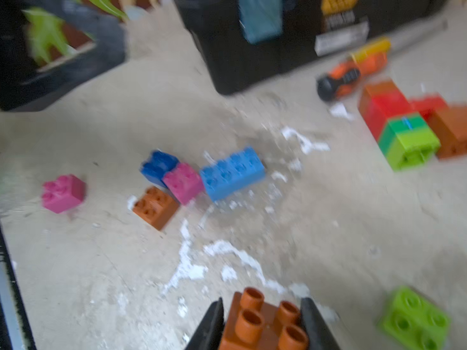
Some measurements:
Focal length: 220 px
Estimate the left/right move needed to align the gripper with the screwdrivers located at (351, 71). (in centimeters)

Right 11.2 cm.

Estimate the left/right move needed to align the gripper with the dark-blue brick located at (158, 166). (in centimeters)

Left 11.5 cm.

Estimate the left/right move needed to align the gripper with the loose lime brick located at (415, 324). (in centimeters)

Right 10.3 cm.

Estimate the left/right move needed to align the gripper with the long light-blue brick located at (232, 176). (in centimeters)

Left 2.9 cm.

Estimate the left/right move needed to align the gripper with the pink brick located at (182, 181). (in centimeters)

Left 8.3 cm.

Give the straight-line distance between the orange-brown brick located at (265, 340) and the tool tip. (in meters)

0.021 m.

